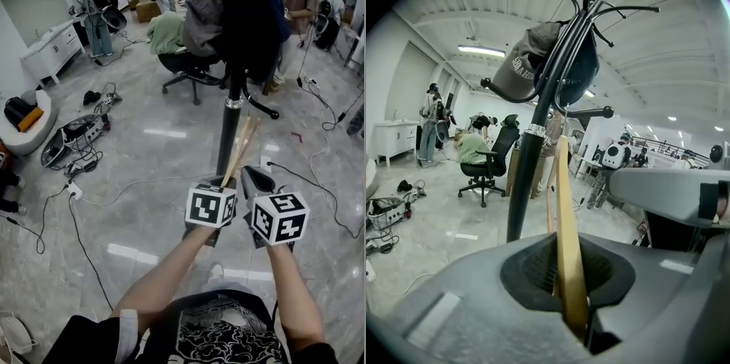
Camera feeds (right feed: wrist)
How do point (546, 89) and point (512, 132) compare, which is closer to the camera? -> Point (546, 89).
Length of the straight line joining point (540, 196) and point (622, 216) in inches? -> Approximately 78.2 in.
Between point (540, 196) and point (524, 146), which is nearer the lens? -> Point (524, 146).
How much distance separates the camera from point (610, 179) in inches? -> Approximately 3.1 in.
Could you tell me how far apart point (512, 132) and point (610, 179) really are in inches? -> Approximately 60.5 in.
Range to point (542, 107) in inches? -> Approximately 8.1 in.
Where along the depth axis is point (622, 216), counting from the camera in inches? -> Approximately 83.3 in.
